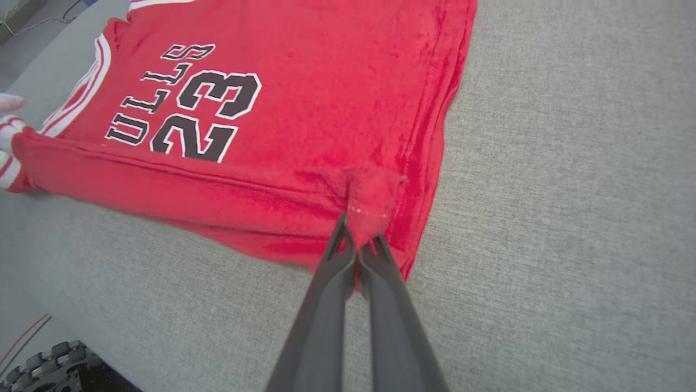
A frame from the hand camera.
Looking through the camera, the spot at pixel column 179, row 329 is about seventeen centimetres away.
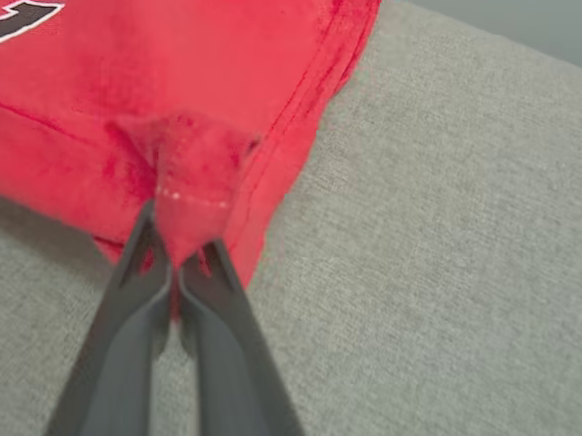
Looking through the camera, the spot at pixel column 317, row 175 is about twenty-two centimetres away.
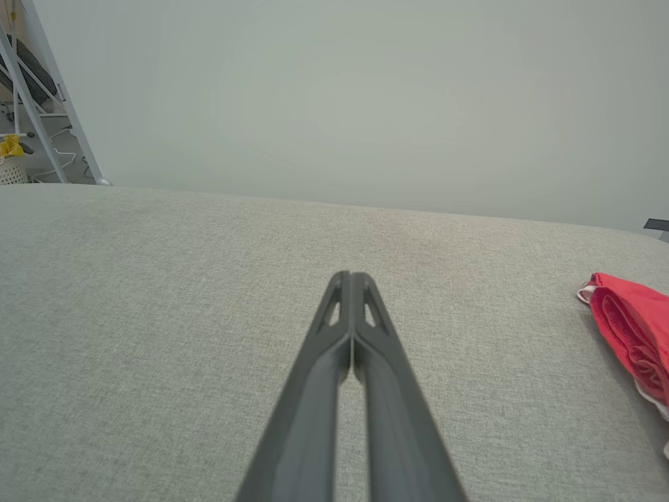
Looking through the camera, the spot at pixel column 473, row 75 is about fifty-two centimetres away.
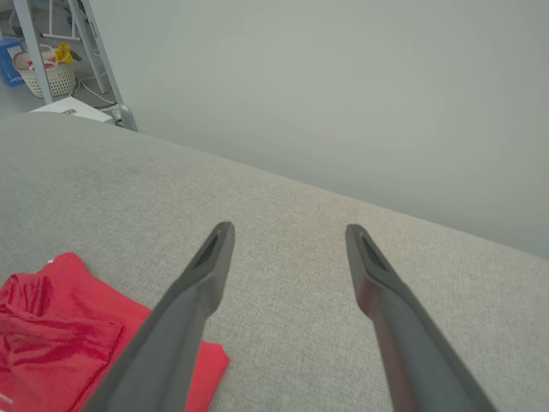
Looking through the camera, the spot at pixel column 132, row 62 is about seventy centimetres away.
